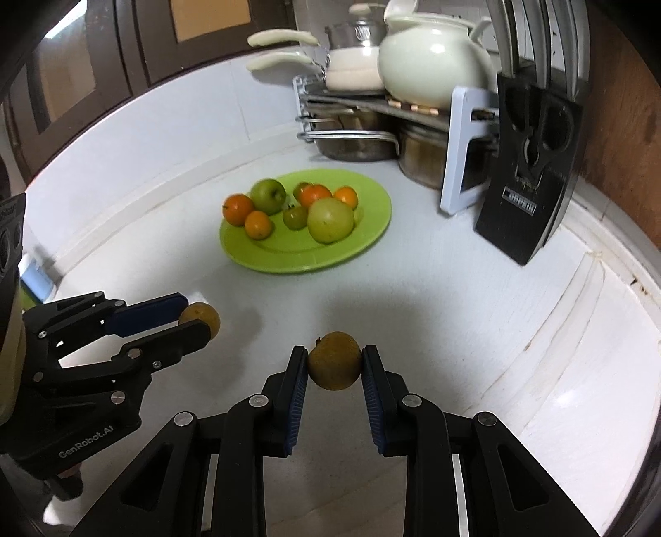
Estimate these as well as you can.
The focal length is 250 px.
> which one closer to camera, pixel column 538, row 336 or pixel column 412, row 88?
pixel column 538, row 336
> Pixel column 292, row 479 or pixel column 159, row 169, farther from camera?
pixel column 159, row 169
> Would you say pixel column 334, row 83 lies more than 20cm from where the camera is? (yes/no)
yes
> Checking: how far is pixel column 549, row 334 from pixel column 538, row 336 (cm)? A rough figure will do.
2
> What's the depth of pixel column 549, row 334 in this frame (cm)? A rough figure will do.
18
